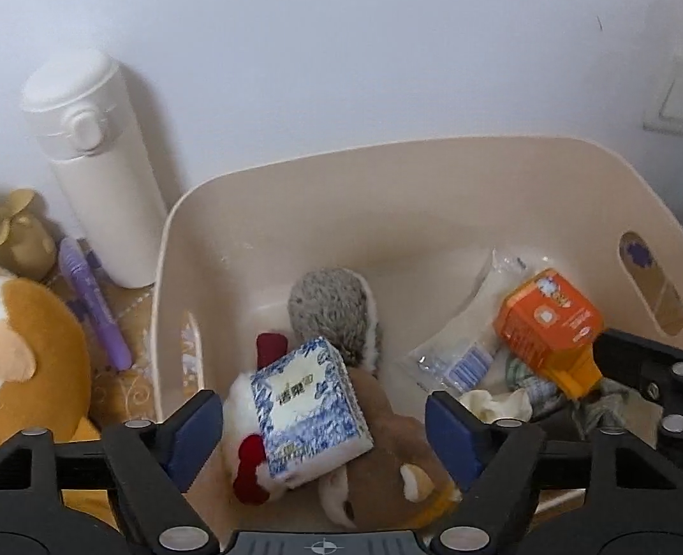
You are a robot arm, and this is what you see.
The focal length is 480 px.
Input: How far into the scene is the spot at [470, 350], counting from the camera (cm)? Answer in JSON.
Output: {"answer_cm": 30.2}
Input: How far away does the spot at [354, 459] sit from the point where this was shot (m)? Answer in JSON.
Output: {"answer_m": 0.208}
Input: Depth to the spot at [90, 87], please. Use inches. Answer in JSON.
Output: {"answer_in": 8.6}
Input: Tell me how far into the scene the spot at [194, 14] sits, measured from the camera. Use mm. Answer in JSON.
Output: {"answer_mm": 242}
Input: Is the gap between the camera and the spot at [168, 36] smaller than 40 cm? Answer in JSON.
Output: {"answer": true}
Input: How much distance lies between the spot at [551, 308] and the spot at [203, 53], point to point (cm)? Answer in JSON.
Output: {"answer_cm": 26.9}
